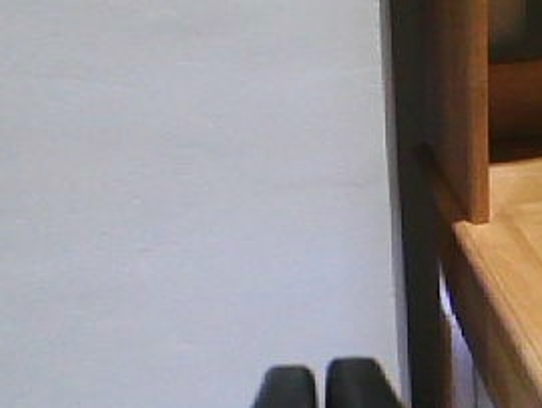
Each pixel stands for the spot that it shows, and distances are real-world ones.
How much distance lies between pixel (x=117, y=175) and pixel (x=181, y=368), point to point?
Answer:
17.8 cm
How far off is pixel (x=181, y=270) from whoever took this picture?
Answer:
81.9 cm
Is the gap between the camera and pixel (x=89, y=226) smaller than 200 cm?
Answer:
yes
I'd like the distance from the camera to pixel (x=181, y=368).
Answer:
85.0 cm
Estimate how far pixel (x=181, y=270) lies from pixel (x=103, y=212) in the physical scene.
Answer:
7.9 cm
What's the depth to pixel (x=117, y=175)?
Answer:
78.9 cm
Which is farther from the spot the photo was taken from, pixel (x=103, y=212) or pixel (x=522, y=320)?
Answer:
pixel (x=103, y=212)
